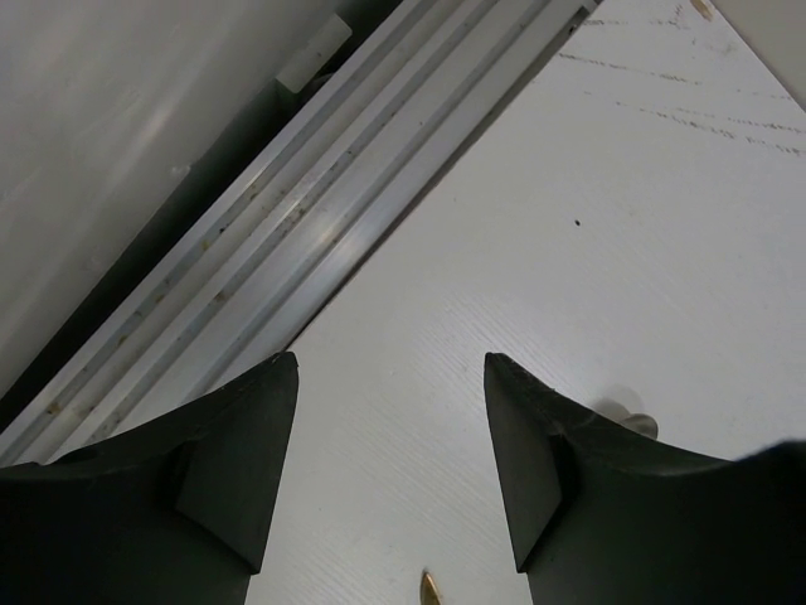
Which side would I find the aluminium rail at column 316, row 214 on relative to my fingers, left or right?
Left.
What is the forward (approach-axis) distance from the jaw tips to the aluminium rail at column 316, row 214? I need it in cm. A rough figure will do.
19 centimeters.
